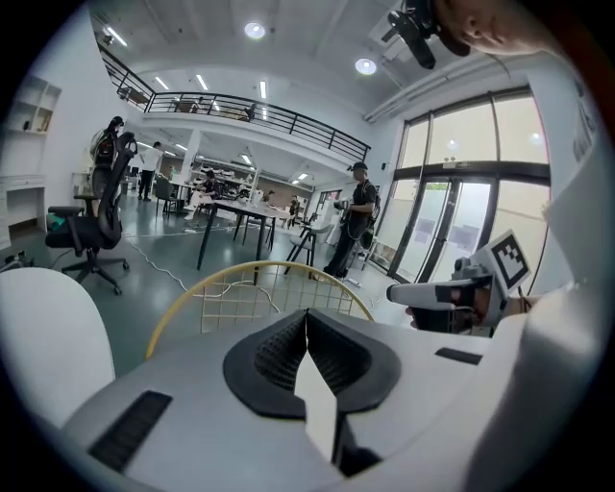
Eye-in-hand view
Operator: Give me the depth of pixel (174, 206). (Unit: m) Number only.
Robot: 2.84
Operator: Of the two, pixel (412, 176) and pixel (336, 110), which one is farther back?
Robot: pixel (336, 110)
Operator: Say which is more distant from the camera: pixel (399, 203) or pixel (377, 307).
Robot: pixel (399, 203)
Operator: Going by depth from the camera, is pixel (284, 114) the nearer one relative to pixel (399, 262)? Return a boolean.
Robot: False
